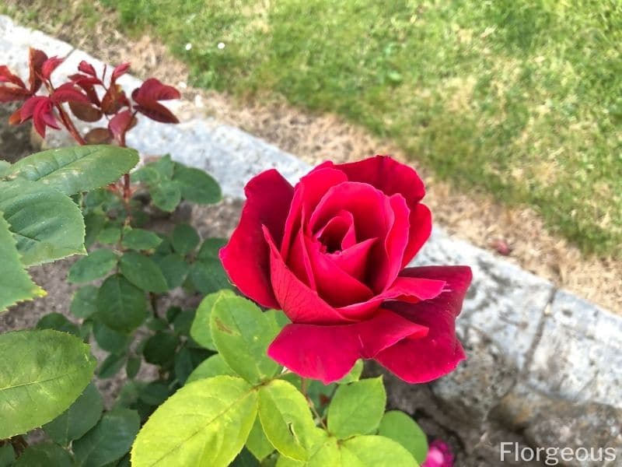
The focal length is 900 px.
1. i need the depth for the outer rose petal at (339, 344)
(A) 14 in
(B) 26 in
(A) 14 in
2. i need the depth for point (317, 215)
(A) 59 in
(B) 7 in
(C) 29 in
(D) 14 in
(D) 14 in
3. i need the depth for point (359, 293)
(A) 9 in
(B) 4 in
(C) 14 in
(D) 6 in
(C) 14 in
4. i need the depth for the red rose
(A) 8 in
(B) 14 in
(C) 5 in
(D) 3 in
(B) 14 in
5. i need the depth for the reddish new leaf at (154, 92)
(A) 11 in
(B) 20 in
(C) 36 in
(B) 20 in
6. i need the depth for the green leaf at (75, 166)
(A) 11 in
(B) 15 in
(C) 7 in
(B) 15 in
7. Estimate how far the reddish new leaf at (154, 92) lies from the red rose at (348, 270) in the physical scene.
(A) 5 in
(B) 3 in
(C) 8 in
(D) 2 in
(C) 8 in
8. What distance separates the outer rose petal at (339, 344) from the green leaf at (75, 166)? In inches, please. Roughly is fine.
5 in.
